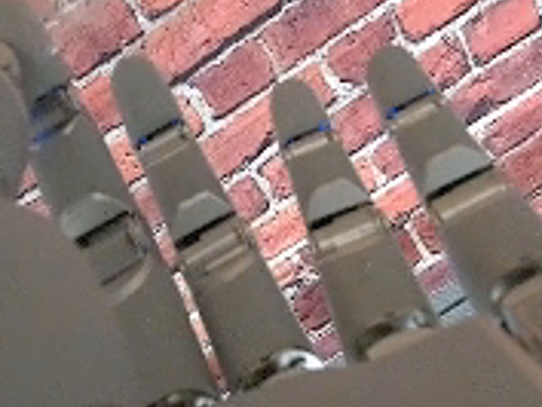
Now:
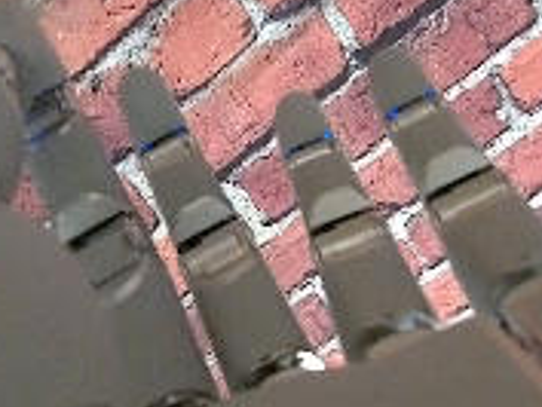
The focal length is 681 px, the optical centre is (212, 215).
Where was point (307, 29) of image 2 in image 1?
out of view
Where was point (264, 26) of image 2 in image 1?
out of view
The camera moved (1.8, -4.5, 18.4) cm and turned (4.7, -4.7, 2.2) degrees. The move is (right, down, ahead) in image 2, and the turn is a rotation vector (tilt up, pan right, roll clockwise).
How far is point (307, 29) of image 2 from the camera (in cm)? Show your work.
In image 1: out of view, so can't triangulate
Depth by eye ≈ 54.5 cm
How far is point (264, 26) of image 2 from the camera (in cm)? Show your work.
In image 1: out of view, so can't triangulate
Depth by eye ≈ 54.2 cm
